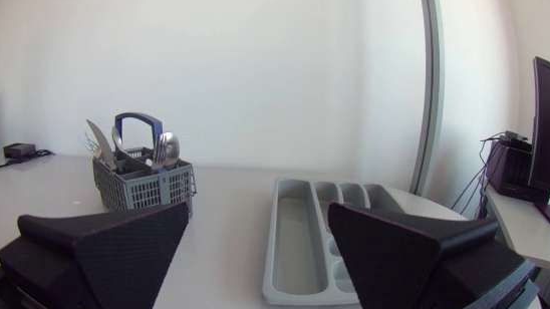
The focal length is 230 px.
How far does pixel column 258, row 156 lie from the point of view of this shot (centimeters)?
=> 81.6 centimeters.
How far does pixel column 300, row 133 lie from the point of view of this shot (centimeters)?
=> 80.8 centimeters.
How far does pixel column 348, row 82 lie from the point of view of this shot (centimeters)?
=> 77.5 centimeters.
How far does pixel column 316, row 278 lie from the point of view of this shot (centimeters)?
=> 29.9 centimeters.
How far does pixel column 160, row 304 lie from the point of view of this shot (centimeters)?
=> 21.8 centimeters.
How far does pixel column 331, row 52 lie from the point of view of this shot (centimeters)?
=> 74.2 centimeters.
